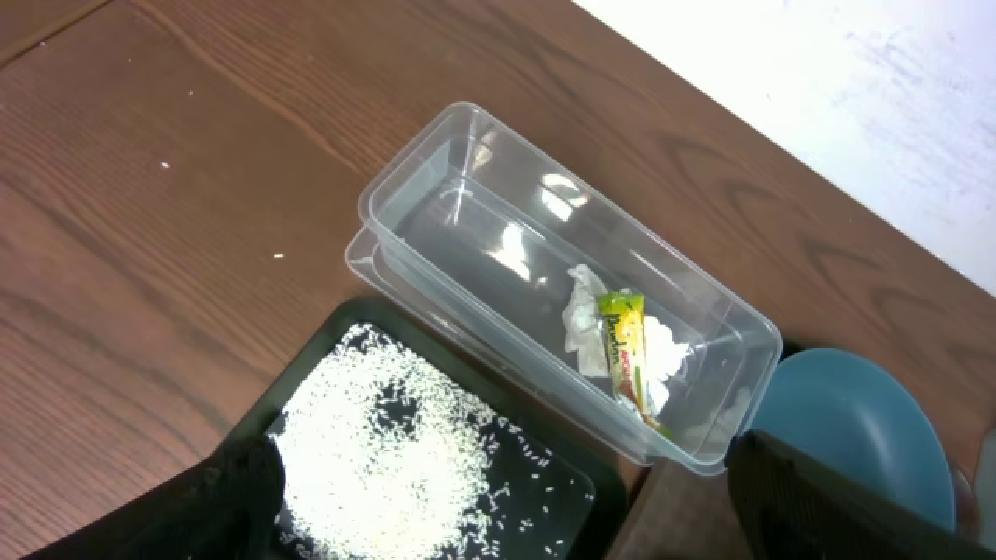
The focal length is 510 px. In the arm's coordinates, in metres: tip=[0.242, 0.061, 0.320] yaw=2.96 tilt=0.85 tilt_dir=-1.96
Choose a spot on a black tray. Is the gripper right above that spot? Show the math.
Black tray: pixel (596, 514)
Spot straight below the gripper: (400, 469)
Error right in the image ≈ 0.160 m
Error up in the image ≈ -0.034 m
Image right, in the arm's axes = (cos(yaw), sin(yaw)) = (cos(2.96), sin(2.96)) = (-0.984, 0.181)
Image up, in the arm's axes = (-sin(yaw), cos(yaw)) = (-0.181, -0.984)
Move = error right × image right + error up × image up = 0.160 × (-0.984, 0.181) + (-0.034) × (-0.181, -0.984) = (-0.151, 0.062) m
Goal = tip + move = (0.242, 0.061) + (-0.151, 0.062) = (0.091, 0.123) m
Length of the move = √((-0.151)² + 0.062²) = 0.163 m
Lined up (within 0.02 m)? 0.163 ≥ 0.02, so no
